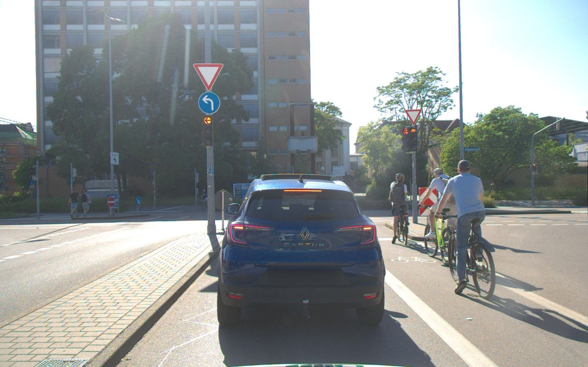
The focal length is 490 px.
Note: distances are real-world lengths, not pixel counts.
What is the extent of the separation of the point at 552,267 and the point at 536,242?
375cm

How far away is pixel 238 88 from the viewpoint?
63.7 meters

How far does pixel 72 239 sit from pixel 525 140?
37.2m

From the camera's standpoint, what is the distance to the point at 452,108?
227 feet

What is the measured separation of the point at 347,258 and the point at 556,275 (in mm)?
5317

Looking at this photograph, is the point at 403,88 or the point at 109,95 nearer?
the point at 109,95

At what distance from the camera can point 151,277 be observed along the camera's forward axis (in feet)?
24.3

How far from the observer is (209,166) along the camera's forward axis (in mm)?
55767

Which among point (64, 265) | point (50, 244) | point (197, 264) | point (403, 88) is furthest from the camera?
point (403, 88)

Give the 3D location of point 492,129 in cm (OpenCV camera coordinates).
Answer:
(1726, -434, 4400)

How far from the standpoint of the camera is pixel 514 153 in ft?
135

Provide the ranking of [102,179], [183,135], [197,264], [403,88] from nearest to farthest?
[197,264]
[183,135]
[102,179]
[403,88]

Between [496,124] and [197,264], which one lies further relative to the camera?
[496,124]

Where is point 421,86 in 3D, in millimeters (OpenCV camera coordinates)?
(16157, -11851, 64936)

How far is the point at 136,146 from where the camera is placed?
48.6 meters

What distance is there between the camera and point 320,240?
485 cm

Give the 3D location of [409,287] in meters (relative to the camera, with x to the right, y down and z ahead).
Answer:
(1.65, 1.52, 7.37)

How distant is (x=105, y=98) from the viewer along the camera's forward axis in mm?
48990

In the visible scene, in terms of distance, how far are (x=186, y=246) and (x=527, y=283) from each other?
22.0ft

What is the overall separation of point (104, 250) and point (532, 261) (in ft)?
31.1

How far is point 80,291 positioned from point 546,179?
52.0 m

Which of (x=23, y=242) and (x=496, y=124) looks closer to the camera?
(x=23, y=242)

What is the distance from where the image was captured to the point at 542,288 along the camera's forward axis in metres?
7.31
